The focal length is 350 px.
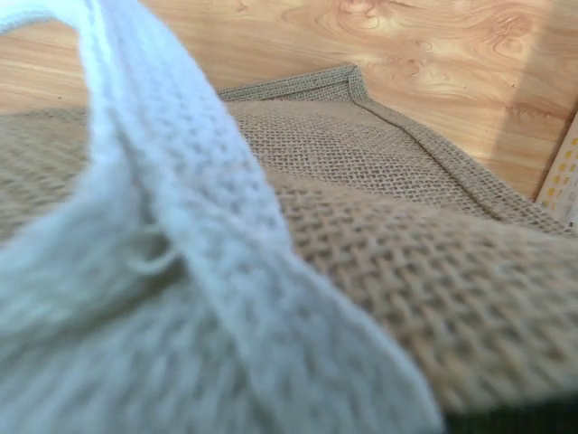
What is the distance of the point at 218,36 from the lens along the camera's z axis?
24.7 cm

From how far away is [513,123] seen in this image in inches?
11.28

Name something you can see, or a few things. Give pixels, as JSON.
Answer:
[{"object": "white handle", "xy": [181, 227]}]

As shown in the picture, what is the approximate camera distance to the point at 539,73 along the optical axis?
27.8cm

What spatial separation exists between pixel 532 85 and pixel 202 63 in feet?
0.852

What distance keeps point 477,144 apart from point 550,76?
7.7cm

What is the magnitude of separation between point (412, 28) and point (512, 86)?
9.7 centimetres

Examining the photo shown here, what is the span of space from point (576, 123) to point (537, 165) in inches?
1.62

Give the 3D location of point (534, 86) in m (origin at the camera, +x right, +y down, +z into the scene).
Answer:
(0.200, -0.103, 0.280)

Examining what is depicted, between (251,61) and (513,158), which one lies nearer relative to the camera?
(251,61)

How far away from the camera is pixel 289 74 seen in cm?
25.9

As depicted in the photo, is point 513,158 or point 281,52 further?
point 513,158

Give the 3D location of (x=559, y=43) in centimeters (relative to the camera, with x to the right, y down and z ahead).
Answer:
(21.4, -13.4, 27.3)

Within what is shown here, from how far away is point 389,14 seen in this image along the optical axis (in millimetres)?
255

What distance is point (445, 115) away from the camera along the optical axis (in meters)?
0.279

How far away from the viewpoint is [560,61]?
0.277m

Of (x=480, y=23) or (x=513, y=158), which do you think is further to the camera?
(x=513, y=158)

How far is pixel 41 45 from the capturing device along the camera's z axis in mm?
236
